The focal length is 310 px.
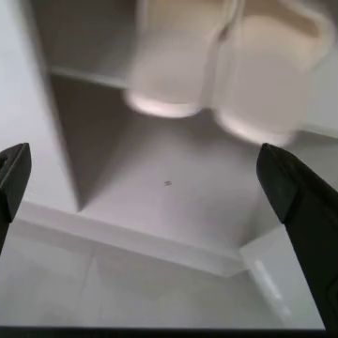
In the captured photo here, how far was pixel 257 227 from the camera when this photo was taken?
0.471 meters

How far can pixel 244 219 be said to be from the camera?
1.540ft

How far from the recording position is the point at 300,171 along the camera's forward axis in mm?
109

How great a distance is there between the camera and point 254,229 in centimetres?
47.0

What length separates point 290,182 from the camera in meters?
0.108

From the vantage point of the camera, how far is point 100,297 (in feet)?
1.554

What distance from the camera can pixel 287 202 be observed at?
0.364ft

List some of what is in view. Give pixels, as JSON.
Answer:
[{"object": "cream slippers", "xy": [230, 65]}]

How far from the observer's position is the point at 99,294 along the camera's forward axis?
47.6cm
